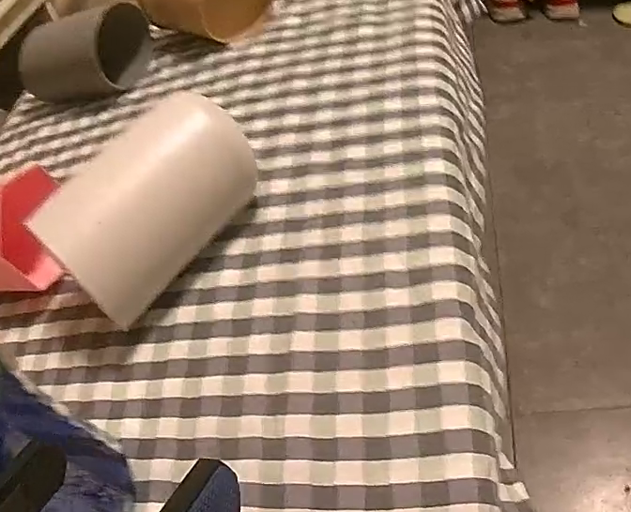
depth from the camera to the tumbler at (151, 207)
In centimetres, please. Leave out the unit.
24.1
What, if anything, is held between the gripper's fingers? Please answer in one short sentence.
The gripper does not appear to be holding anything between its fingers.
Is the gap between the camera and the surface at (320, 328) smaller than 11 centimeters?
No
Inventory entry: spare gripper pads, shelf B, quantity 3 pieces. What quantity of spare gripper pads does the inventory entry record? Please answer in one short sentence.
The inventory entry records 3 pieces.
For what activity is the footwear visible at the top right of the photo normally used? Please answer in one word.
Walking
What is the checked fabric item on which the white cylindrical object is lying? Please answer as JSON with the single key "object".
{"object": "tablecloth"}
